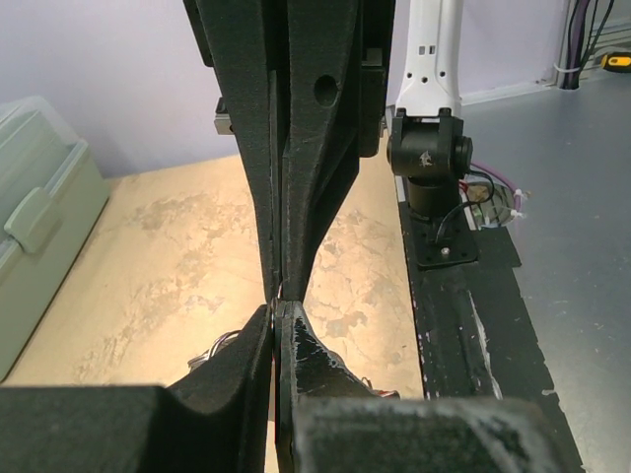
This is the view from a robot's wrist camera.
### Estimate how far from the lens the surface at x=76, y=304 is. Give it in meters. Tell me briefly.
Looks like 0.607 meters.

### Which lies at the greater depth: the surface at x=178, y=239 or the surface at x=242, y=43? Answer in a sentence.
It's the surface at x=178, y=239.

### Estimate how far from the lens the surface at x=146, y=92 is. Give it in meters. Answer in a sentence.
Its depth is about 0.775 meters.

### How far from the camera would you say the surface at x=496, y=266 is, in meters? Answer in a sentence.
The camera is 0.484 meters from the surface at x=496, y=266.

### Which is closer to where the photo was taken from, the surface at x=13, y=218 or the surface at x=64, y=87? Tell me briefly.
Should be the surface at x=13, y=218.

